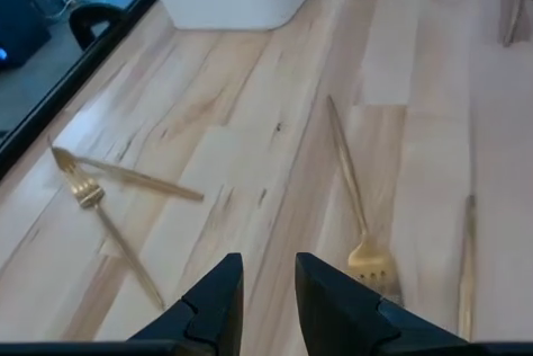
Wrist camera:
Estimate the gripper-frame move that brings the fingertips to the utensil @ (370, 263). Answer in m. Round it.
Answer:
Right: 0.07m; down: 0.05m; forward: 0.10m
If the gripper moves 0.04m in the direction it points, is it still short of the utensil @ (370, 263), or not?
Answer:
Yep
